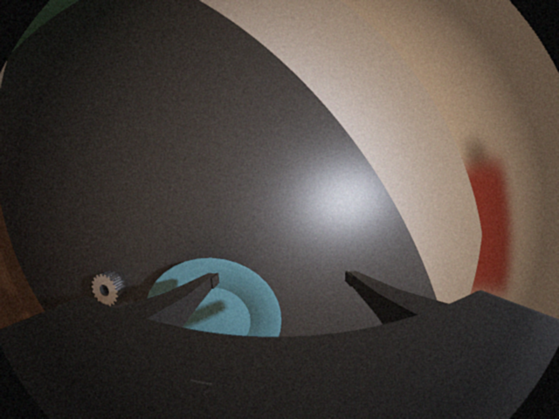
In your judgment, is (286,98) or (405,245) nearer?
(286,98)

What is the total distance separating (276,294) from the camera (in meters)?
0.202

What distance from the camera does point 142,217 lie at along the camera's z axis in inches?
6.33

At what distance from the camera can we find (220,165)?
0.197 metres

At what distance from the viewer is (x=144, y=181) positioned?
165 mm

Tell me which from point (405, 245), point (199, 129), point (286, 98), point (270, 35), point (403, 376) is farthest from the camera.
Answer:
point (270, 35)

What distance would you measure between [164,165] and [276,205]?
131mm

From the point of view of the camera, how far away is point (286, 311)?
0.669ft

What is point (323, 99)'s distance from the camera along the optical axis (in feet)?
4.345

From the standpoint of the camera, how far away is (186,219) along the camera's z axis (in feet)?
0.584

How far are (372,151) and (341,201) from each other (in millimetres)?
1464

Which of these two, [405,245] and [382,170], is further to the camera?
[382,170]

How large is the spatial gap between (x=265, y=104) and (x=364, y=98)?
183.2 cm

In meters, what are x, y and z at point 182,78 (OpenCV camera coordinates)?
(-0.126, -0.170, 0.189)

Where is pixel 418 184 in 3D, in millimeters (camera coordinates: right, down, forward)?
(1506, -269, 1703)

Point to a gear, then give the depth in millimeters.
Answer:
(113,285), 123 millimeters

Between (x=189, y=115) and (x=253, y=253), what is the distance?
0.570ft

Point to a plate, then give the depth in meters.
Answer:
[229,300], 0.179 meters

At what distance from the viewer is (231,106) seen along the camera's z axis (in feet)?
0.687
